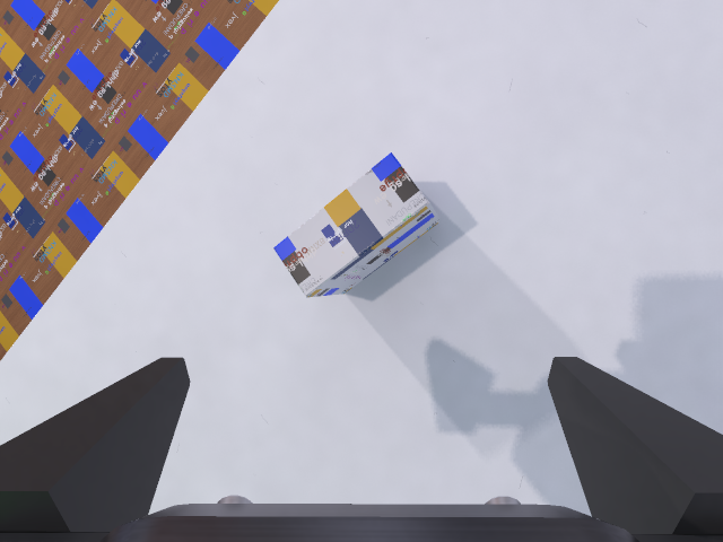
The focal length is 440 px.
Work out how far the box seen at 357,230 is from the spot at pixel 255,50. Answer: 16.2 cm
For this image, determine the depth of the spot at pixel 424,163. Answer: 24.7 cm
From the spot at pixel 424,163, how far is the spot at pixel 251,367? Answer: 16.3 cm
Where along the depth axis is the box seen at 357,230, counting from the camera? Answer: 19.5 cm
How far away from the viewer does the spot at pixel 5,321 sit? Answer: 130.3 cm
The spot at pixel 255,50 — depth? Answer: 27.7 cm
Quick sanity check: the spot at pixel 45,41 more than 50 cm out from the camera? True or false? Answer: true
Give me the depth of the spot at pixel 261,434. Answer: 27.1 cm
